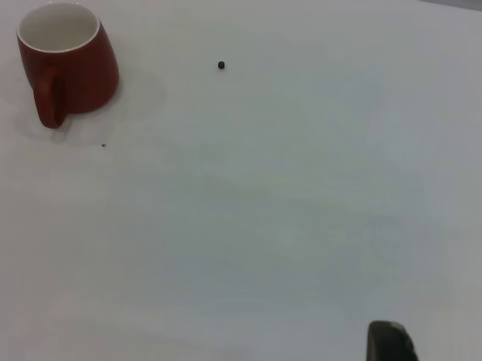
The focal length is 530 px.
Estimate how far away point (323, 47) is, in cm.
64.8
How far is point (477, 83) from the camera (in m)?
0.63
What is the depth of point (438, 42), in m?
0.66
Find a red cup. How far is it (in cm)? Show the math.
Location: (69, 60)
Opposite edges: (26, 73), (111, 47)
Apparent span = √((111 − 26)² + (73 − 47)²) = 89 px
Real span ≈ 8.8 cm
Distance from the camera = focal length × real span ÷ apparent span = 530 × 8.8 ÷ 89 = 52.4 cm
